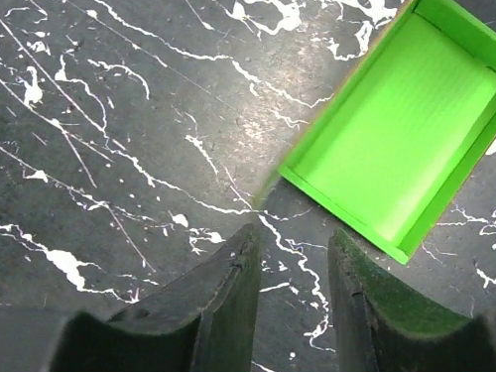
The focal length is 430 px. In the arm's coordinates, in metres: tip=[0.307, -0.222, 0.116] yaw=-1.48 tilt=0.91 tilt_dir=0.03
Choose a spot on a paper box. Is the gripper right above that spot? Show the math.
Paper box: pixel (387, 153)
Going straight down, the gripper lands at: (282, 220)
Error right in the picture ~ 0.060 m
Error up in the picture ~ 0.039 m
Picture right, in the arm's axes = (cos(yaw), sin(yaw)) = (cos(-1.48), sin(-1.48)) = (0.091, -0.996)
Picture up, in the arm's axes = (-sin(yaw), cos(yaw)) = (0.996, 0.091)
Move = error right * picture right + error up * picture up = 0.060 * (0.091, -0.996) + 0.039 * (0.996, 0.091) = (0.044, -0.056) m
New position = tip + move = (0.307, -0.222) + (0.044, -0.056) = (0.351, -0.278) m
Distance to move = sqrt(0.044**2 + (-0.056)**2) = 0.071 m
Lined up (within 0.02 m)? 0.071 >= 0.02, so no
